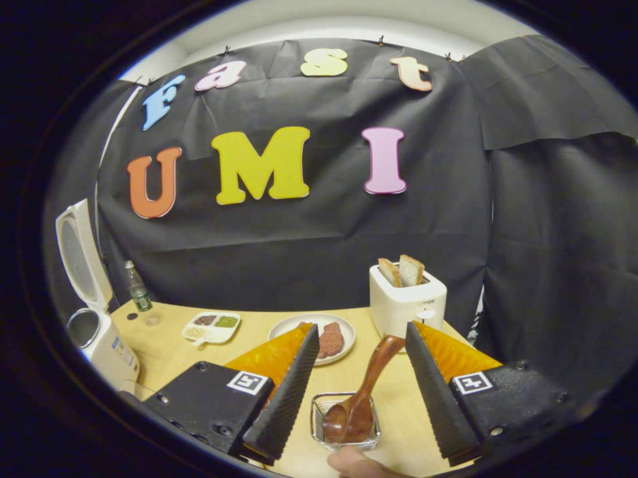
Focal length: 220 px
Input: Tell me the distance from the camera to the spot at pixel <347, 158>.
Output: 73.4 cm
Input: How far away does the spot at pixel <492, 166> sit from the point where this was shot?
Output: 65.9 cm
Input: From this vantage point, how far off is the spot at pixel <422, 96>?
Output: 66.9 cm
Input: what is distance of the spot at pixel <425, 103> to the camera
Output: 67.0 cm
Input: What's the distance from my viewpoint to the spot at pixel <217, 307>?
Output: 80.6 cm
